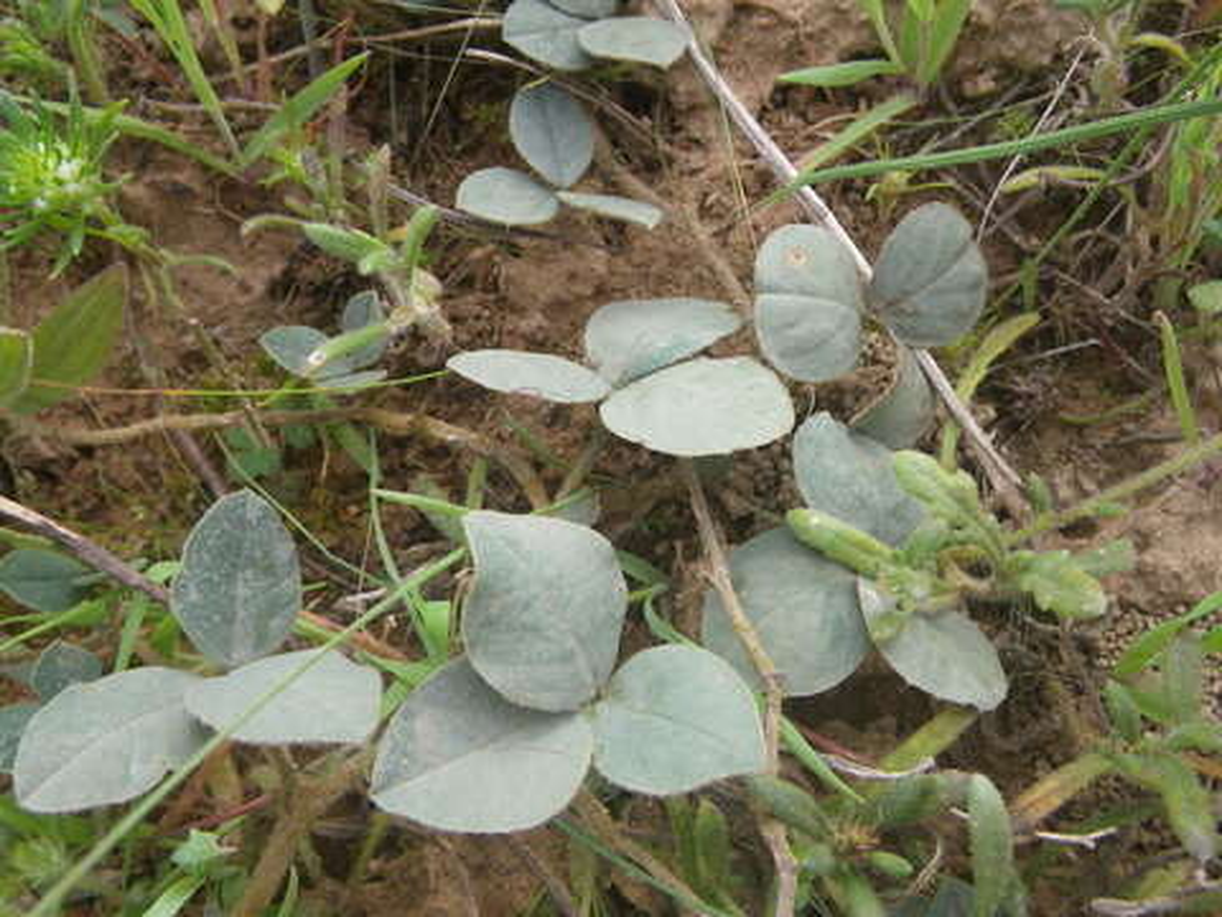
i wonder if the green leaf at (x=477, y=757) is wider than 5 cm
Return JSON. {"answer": false}
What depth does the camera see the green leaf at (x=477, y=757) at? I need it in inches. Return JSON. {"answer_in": 8}
